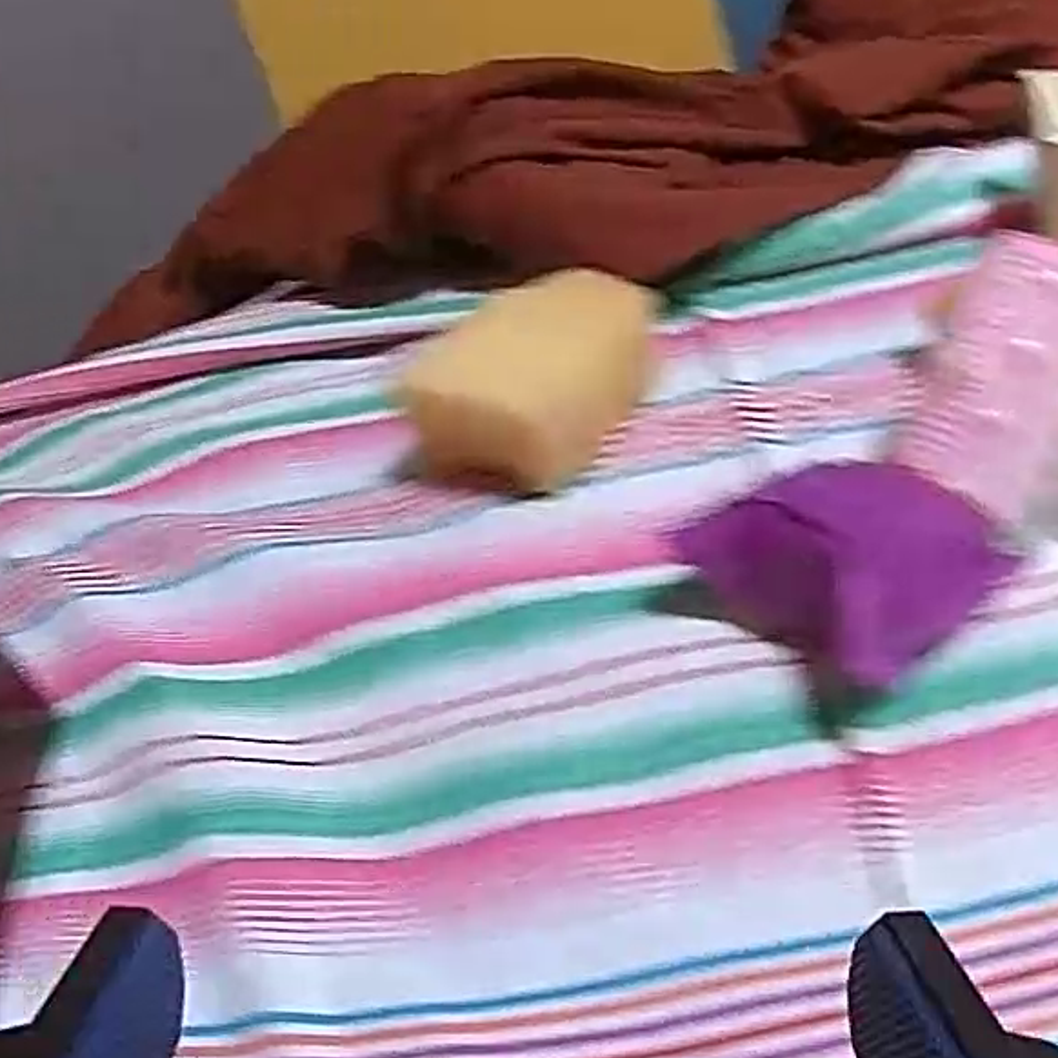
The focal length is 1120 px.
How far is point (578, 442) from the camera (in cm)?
29.7
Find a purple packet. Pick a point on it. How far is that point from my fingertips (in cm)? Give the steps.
Where the fingertips would meet: at (518, 933), depth ≈ 12.9 cm
Purple packet: at (857, 560), depth ≈ 21.1 cm
Forward = object depth − fingertip depth = 21.1 − 12.9 = 8.2 cm
Right of the fingertips ≈ 6.7 cm
Down from the fingertips ≈ -4.9 cm
Distance = √(forward² + right² + down²) = √(8.2² + 6.7² + (-4.9)²) = 11.7 cm
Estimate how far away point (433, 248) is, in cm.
39.7
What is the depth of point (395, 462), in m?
0.35
